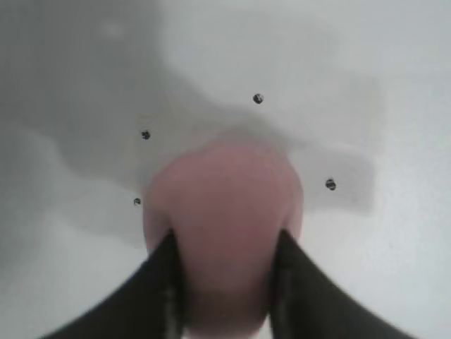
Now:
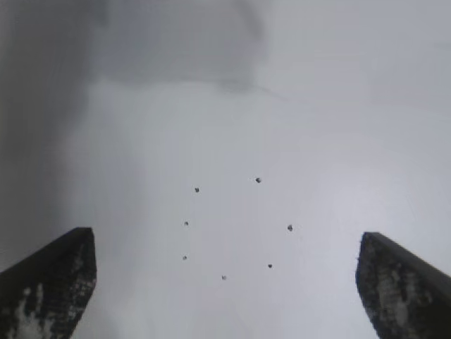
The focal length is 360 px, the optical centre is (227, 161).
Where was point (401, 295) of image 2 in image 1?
on the gripper
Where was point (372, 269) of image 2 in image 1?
on the gripper
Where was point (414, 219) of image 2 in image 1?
out of view
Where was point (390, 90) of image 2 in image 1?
out of view
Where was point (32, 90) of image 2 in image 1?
out of view
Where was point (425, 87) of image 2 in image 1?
out of view
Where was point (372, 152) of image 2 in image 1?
out of view
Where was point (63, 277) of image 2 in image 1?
on the gripper
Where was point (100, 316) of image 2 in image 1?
out of view
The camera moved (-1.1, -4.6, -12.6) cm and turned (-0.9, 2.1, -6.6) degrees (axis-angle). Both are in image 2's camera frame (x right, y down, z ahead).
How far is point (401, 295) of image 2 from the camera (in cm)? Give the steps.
Same point in image 1: it moves with the camera, so can't triangulate
Depth by eye ~ 9.7 cm
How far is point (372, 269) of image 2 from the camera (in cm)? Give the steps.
Same point in image 1: it moves with the camera, so can't triangulate
Depth by eye ~ 11.2 cm
